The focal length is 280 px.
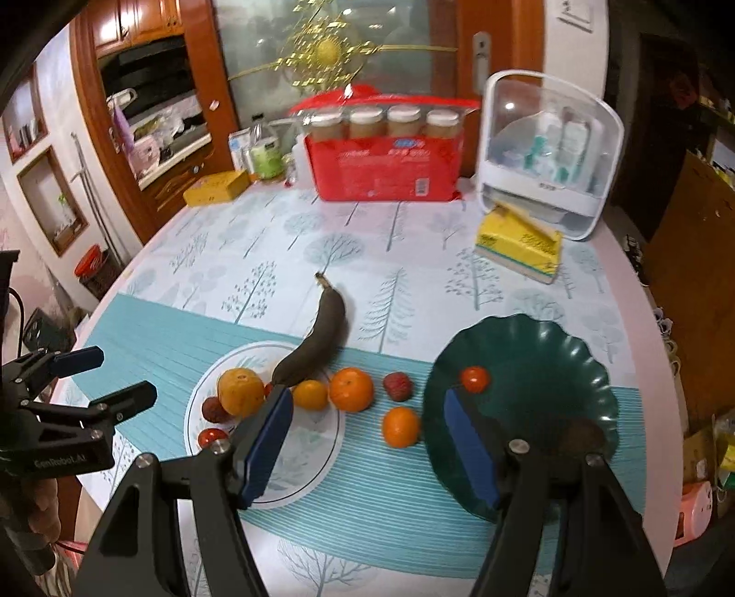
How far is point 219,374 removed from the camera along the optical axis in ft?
1.03

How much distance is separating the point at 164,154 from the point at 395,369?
1.70 metres

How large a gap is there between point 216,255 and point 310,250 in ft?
0.64

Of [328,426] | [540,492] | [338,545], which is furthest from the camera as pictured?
[328,426]

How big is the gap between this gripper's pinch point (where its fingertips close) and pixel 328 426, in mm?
168

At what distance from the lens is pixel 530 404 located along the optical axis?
0.26 metres

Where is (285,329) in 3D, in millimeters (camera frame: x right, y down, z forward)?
(-108, 17, 353)

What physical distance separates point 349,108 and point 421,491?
0.55 m

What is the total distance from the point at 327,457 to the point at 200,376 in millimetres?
200

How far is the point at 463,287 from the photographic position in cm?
37.4

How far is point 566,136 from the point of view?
0.35 meters

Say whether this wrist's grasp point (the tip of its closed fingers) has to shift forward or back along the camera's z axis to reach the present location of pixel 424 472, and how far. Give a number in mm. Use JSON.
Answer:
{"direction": "forward", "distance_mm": 106}

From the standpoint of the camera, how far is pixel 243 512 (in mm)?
213

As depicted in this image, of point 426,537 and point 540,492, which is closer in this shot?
point 540,492

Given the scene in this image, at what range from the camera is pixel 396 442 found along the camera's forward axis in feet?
0.76

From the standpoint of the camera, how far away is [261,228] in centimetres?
51.0

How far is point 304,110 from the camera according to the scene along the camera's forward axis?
385 millimetres

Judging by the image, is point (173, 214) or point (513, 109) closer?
point (513, 109)

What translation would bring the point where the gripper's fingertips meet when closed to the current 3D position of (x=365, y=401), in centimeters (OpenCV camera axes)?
(-0.4, 4.6, 13.4)

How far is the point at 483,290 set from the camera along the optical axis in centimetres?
36.8

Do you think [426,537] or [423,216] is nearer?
[426,537]

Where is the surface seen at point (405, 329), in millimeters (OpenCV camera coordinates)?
(45, 17, 339)

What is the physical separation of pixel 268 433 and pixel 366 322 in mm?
269

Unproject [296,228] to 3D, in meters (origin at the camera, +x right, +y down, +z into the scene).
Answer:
(-0.135, -0.163, 0.494)

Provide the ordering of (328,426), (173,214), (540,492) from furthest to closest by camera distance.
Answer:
(173,214)
(328,426)
(540,492)

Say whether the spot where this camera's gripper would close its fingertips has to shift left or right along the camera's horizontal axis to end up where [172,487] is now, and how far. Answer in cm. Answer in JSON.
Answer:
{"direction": "left", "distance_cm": 6.1}

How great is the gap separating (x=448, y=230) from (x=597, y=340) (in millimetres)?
305
